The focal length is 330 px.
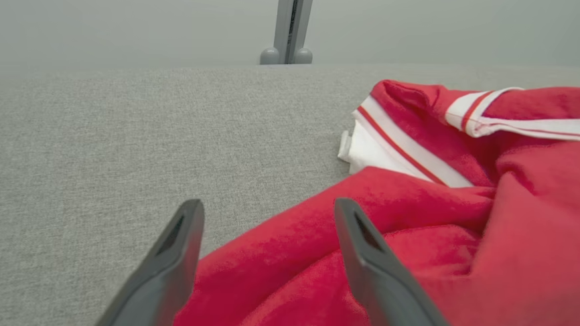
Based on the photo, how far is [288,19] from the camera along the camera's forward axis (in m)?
0.635

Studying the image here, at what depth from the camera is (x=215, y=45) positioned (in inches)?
24.51

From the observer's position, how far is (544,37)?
83.6 centimetres

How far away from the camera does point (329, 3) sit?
0.635 metres

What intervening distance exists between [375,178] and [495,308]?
0.202 ft

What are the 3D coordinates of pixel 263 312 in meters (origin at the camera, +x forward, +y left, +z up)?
(0.110, 0.009, -0.052)

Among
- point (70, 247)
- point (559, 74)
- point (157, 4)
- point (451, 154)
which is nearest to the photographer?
point (70, 247)

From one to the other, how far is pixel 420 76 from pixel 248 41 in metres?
0.377

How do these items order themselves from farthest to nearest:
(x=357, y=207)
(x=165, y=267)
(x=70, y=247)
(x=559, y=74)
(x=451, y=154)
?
(x=559, y=74) > (x=451, y=154) > (x=70, y=247) > (x=357, y=207) > (x=165, y=267)

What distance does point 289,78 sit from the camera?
32.2 centimetres

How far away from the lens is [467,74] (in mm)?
389

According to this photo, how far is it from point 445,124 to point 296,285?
0.135 m

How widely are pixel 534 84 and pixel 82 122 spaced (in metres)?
0.474

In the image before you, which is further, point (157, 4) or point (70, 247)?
point (157, 4)

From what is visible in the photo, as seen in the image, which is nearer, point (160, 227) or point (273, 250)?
point (273, 250)

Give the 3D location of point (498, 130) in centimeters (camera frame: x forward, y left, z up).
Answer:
(18.1, -11.3, 1.8)

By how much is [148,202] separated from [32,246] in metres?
0.057

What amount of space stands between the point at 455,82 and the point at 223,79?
0.807 ft

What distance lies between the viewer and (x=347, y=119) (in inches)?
10.45

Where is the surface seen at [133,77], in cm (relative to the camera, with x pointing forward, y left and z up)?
(29.0, 13.9, 7.6)

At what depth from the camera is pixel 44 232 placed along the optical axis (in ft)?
0.510

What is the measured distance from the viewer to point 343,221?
0.091 m

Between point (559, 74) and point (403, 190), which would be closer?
point (403, 190)
